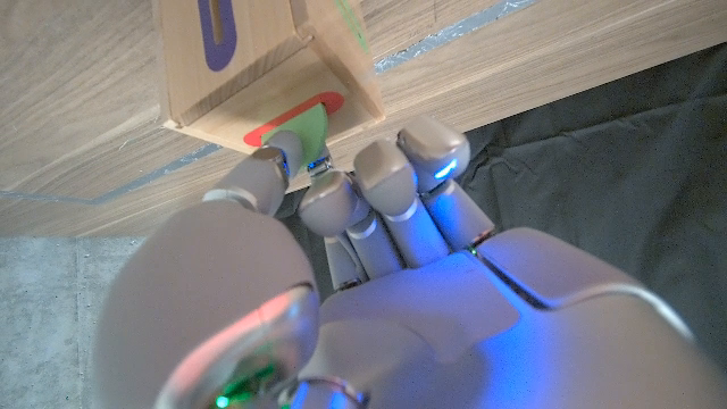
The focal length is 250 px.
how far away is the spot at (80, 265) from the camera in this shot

54.5 cm from the camera.

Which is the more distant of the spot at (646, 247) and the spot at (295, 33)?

Looks like the spot at (646, 247).

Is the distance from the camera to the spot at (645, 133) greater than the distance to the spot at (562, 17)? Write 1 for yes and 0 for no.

1

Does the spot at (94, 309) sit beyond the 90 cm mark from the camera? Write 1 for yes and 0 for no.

0

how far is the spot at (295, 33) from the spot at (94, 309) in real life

Close to 76.3 cm.

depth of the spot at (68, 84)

The depth is 19.5 cm.

